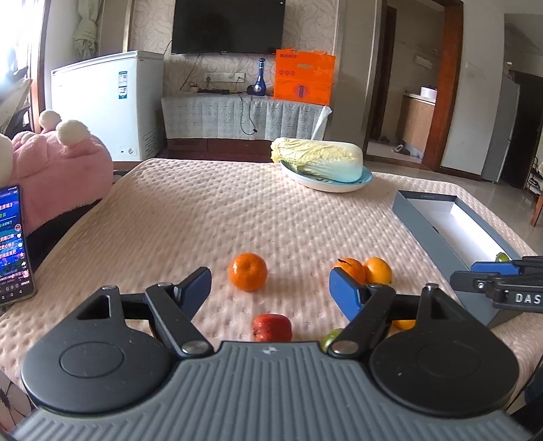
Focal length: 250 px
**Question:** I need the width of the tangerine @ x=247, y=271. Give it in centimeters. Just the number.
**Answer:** 4.0

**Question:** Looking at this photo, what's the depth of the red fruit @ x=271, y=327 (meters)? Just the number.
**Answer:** 0.190

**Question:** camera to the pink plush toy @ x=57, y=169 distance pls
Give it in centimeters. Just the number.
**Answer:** 27.6

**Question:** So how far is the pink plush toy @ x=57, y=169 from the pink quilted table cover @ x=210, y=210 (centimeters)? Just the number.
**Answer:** 26.2

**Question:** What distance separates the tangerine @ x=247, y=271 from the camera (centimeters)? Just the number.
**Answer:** 24.6

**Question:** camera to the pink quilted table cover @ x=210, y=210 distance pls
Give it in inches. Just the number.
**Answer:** 15.6

